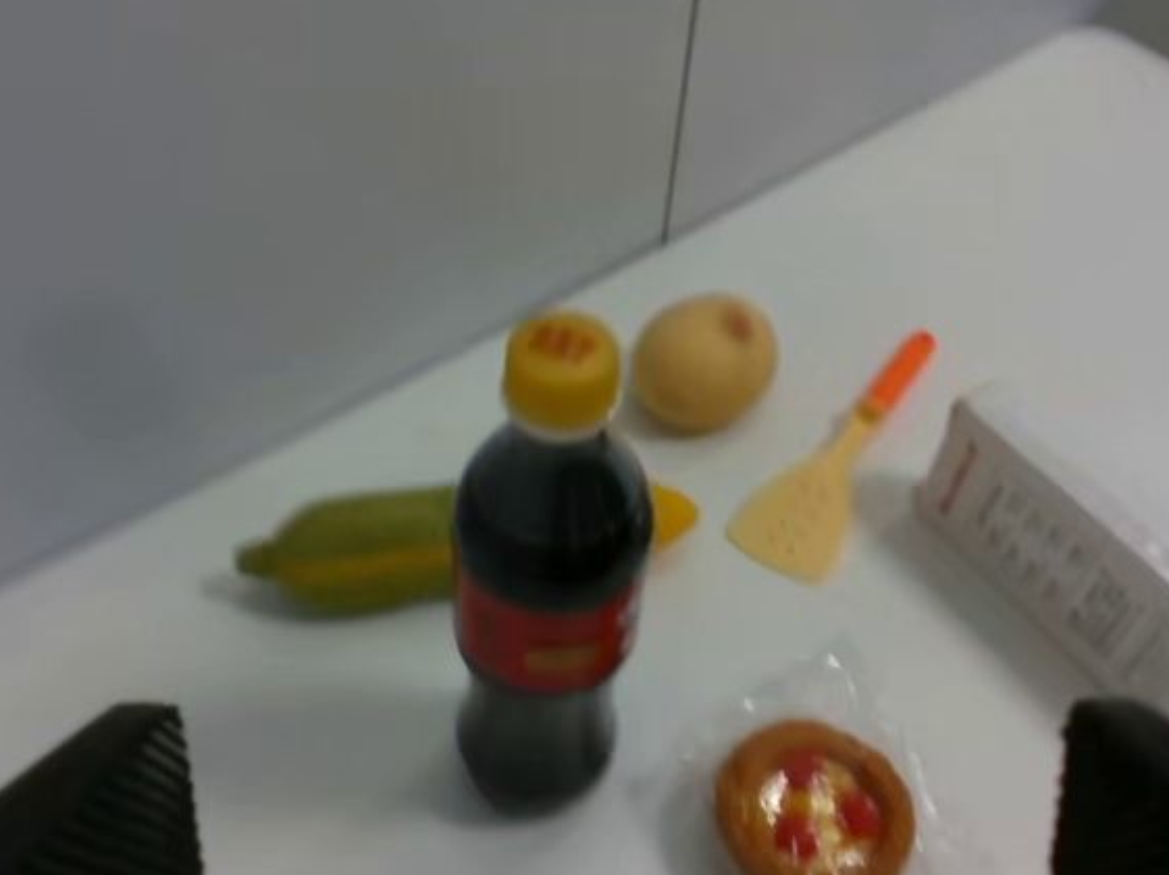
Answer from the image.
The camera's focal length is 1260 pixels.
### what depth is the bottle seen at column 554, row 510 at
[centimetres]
34.1 centimetres

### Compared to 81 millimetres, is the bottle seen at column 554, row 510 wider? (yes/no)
no

